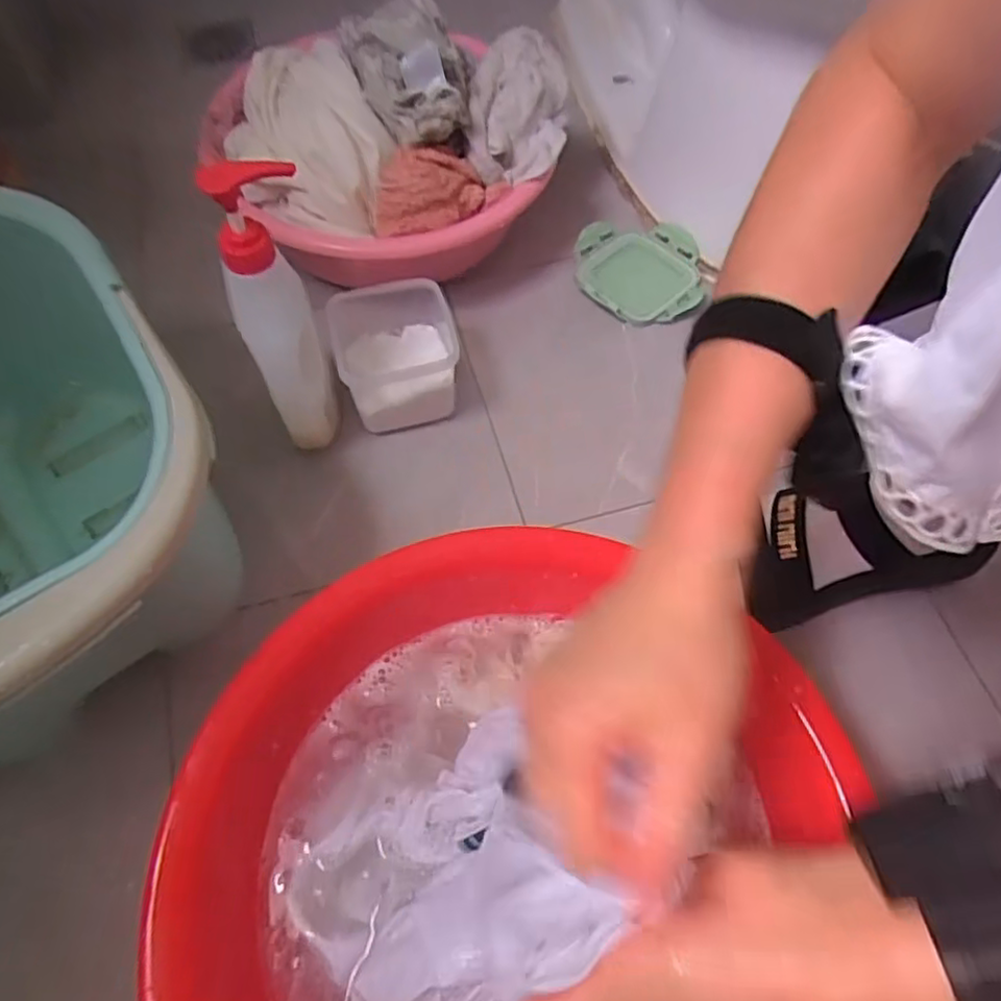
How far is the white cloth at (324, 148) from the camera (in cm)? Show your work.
Edges: (325, 36), (325, 232)
Actual size ≈ 17.4 cm
Apparent size = 232 - 36 = 196 px
Focal length ≈ 690 px
Distance from the camera = focal length × actual size / apparent size = 690 × 17.4 / 196 = 61.3 cm
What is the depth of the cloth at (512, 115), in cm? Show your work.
Edges: (521, 25), (516, 184)
Actual size ≈ 14.8 cm
Apparent size = √((521 - 516)² + (184 - 25)²) = 159 px
Distance from the camera = focal length × actual size / apparent size = 690 × 14.8 / 159 = 64.2 cm
